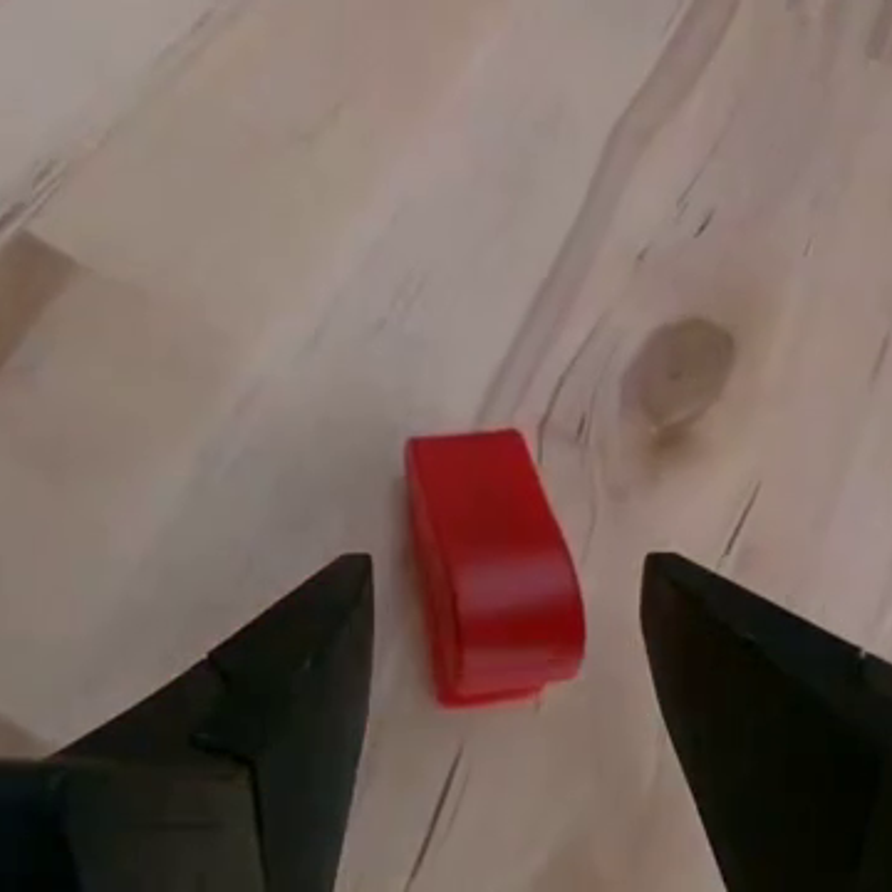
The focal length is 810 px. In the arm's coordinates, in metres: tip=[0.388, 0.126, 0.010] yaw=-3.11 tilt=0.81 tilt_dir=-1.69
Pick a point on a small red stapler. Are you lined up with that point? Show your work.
Small red stapler: at (491, 563)
Where the gripper would land if it went straight down: (523, 581)
Error right in the picture ~ -0.006 m
Error up in the picture ~ 0.000 m
Picture right, in the arm's axes = (cos(yaw), sin(yaw)) = (cos(-3.11), sin(-3.11)) = (-1.000, -0.032)
Picture up, in the arm's axes = (-sin(yaw), cos(yaw)) = (0.032, -1.000)
Move = error right * picture right + error up * picture up = -0.006 * (-1.000, -0.032) + 0.000 * (0.032, -1.000) = (0.006, 0.000) m
Target = tip + move = (0.388, 0.126) + (0.006, 0.000) = (0.394, 0.126) m
Distance to move = sqrt(0.006**2 + 0.000**2) = 0.006 m
Lined up (within 0.02 m)? 0.006 < 0.02, so yes
